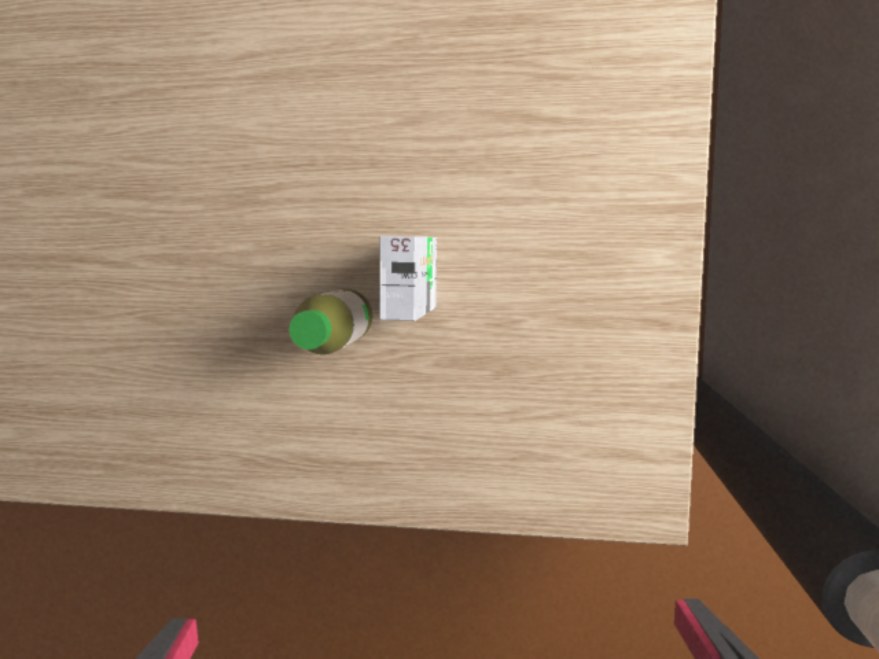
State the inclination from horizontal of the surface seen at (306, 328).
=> 0°
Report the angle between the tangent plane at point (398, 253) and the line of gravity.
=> 90°
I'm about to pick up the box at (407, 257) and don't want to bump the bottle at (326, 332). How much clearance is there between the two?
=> 3.3 cm
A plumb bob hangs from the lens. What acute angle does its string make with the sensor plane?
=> 78°
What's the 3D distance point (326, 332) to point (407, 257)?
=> 8.7 cm
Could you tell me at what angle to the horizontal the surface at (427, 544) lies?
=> 0°
